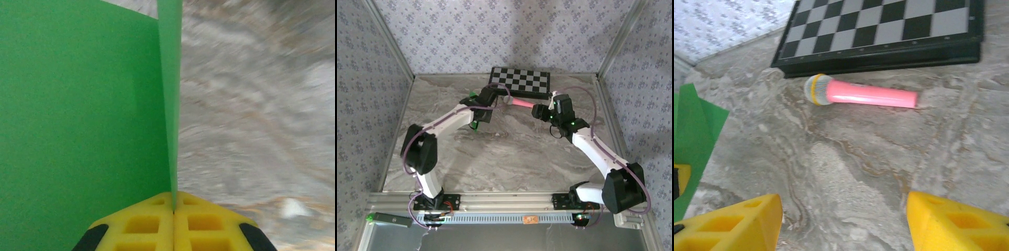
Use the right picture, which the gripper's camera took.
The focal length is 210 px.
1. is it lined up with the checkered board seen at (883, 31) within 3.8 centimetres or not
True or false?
false
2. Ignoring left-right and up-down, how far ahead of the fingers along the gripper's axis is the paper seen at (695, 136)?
around 17.1 centimetres
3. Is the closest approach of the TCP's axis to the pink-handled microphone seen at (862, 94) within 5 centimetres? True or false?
true
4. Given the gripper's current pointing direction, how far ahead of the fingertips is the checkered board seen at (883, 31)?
around 27.1 centimetres
